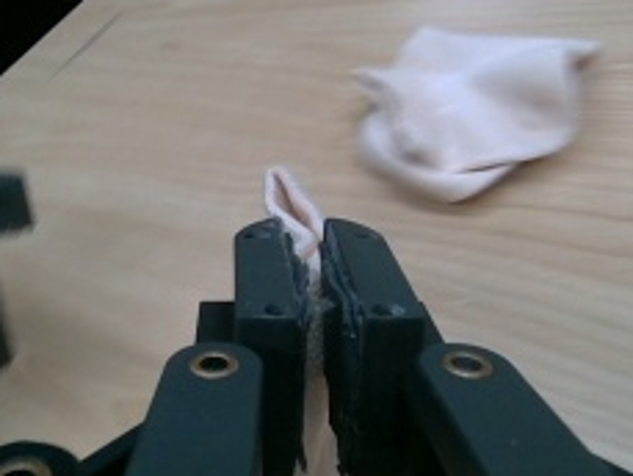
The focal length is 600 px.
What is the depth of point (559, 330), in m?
0.182
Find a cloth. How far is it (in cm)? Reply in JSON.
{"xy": [474, 95], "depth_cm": 24.0}
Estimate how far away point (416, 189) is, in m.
0.241
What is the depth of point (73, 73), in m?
0.446
